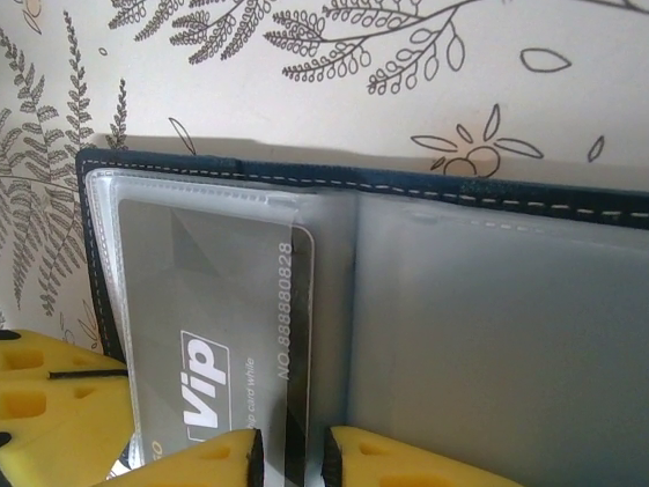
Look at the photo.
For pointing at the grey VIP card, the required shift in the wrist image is up.
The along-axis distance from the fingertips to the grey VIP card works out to 12 mm.
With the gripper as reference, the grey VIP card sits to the left.
